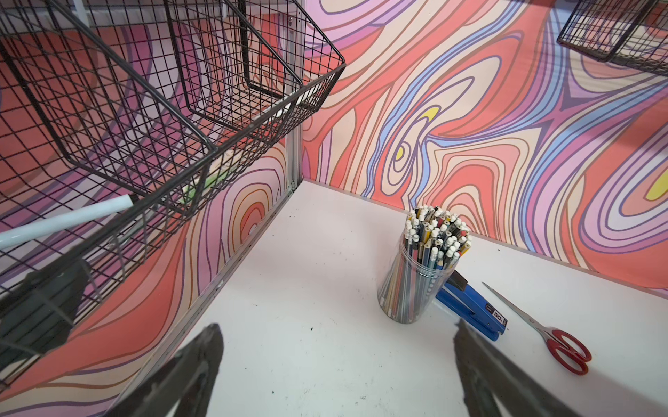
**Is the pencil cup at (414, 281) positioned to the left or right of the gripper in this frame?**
right

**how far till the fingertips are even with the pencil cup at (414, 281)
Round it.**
roughly 0.19 meters

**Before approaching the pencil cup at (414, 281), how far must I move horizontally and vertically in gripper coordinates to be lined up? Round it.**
0.11 meters right, 0.16 meters down

